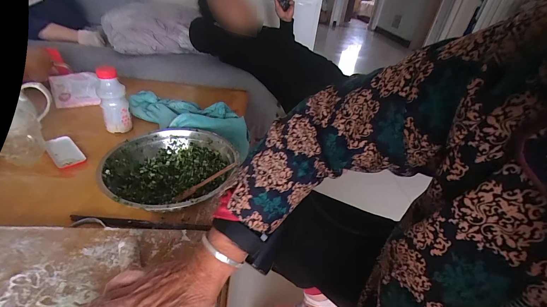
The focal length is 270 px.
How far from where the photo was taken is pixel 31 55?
2.425 ft

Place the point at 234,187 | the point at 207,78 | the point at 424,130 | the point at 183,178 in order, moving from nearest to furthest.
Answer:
the point at 424,130, the point at 234,187, the point at 183,178, the point at 207,78

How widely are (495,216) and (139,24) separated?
118.6cm

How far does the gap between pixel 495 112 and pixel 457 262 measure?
4.13 inches

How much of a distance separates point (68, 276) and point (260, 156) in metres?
0.302

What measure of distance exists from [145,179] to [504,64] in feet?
1.743

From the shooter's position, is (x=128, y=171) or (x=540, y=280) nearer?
(x=540, y=280)

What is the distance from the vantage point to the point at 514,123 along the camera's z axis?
14.7 cm

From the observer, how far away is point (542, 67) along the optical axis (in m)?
0.131

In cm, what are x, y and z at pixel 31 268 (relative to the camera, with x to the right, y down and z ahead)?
(-32.1, 15.3, 35.3)

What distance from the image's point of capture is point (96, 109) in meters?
0.730

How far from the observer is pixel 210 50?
1090mm

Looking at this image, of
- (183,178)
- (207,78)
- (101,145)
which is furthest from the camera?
(207,78)

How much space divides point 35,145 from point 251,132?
0.731 m

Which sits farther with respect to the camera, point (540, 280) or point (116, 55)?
point (116, 55)

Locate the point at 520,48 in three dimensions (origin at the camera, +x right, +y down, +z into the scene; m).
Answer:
(0.134, -0.057, 0.144)

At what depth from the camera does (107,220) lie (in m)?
0.441

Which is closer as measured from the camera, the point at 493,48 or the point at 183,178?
the point at 493,48

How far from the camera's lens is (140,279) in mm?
313

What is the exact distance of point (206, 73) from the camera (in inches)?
45.96

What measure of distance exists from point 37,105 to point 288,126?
58.3cm

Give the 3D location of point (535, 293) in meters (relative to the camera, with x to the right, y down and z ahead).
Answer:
(0.145, 0.078, 0.147)

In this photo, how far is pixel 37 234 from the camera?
1.300 feet
